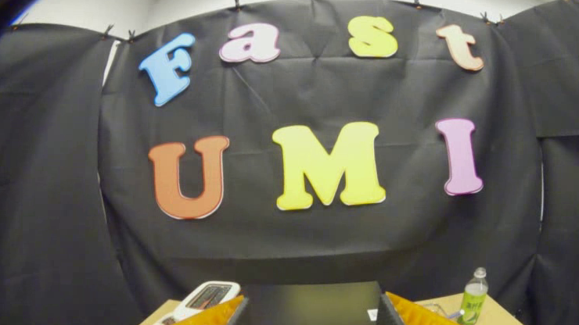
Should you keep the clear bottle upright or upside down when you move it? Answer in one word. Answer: Upright
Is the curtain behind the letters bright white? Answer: No, it's black.
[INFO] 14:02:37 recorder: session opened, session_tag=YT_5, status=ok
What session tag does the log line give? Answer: The session tag in the log line is YT_5.
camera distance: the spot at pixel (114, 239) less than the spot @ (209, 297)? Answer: No.
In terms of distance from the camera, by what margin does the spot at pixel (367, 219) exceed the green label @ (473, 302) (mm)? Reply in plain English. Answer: Roughly 357 mm.
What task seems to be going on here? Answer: Possibly showing off a letter display
